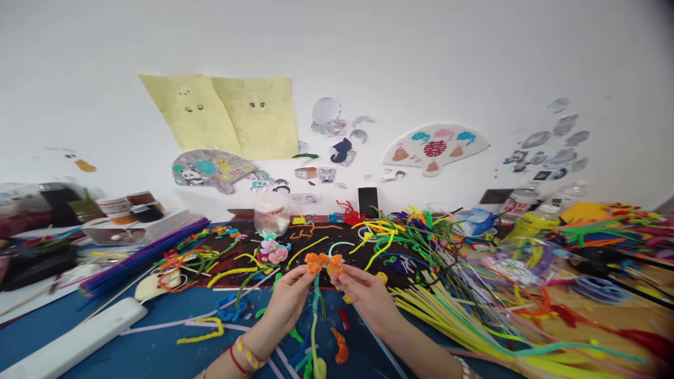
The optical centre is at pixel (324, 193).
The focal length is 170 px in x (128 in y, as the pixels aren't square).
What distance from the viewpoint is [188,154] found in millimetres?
590

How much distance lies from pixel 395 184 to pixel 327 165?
27.4 centimetres

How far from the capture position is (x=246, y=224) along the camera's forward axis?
25.60 inches

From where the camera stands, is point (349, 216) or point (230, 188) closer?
point (349, 216)

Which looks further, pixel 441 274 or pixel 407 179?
pixel 407 179

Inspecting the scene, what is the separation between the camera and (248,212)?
28.88 inches

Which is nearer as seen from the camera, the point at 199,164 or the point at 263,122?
the point at 263,122

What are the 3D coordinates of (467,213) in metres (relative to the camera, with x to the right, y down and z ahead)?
(0.580, 0.107, 0.675)

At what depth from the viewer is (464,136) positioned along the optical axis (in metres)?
0.530

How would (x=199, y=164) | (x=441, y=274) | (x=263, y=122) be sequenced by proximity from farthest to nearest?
(x=199, y=164), (x=263, y=122), (x=441, y=274)

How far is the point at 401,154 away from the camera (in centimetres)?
56.4

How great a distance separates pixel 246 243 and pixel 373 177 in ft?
1.728

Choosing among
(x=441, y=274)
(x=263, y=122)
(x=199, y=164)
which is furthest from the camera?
(x=199, y=164)

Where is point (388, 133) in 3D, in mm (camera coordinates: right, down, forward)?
(202, -251, 526)

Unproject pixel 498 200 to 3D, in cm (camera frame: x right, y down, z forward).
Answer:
(71.2, 3.5, 68.0)

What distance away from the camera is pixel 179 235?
52.2 cm

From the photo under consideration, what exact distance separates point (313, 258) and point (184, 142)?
2.162 feet

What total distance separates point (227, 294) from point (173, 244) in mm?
298

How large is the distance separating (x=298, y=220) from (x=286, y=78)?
1.930 feet

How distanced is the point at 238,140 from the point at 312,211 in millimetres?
441

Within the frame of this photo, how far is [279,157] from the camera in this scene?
1.923ft

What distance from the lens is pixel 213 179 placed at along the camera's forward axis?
2.100ft

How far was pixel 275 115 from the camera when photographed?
50.9 cm
